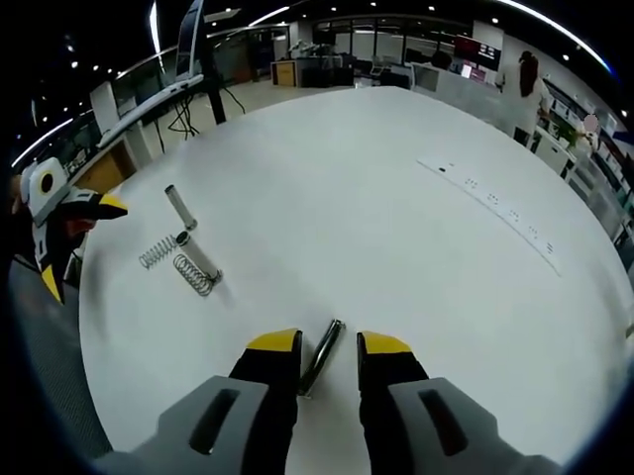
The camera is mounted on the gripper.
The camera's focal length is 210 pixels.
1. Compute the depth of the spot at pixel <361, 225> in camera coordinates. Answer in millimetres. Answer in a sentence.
The spot at pixel <361, 225> is at a depth of 205 millimetres.
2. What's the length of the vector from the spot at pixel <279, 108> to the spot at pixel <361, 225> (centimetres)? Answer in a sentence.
Between the spot at pixel <279, 108> and the spot at pixel <361, 225>, the distance is 45.7 centimetres.
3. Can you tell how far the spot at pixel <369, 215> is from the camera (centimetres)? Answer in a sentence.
The distance from the camera to the spot at pixel <369, 215> is 21.3 centimetres.
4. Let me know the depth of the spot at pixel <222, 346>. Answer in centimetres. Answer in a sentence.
The range from the camera to the spot at pixel <222, 346> is 13.3 centimetres.
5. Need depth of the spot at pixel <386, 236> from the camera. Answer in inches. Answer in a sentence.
From the lens, the spot at pixel <386, 236> is about 7.7 inches away.
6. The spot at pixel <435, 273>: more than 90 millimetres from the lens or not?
yes
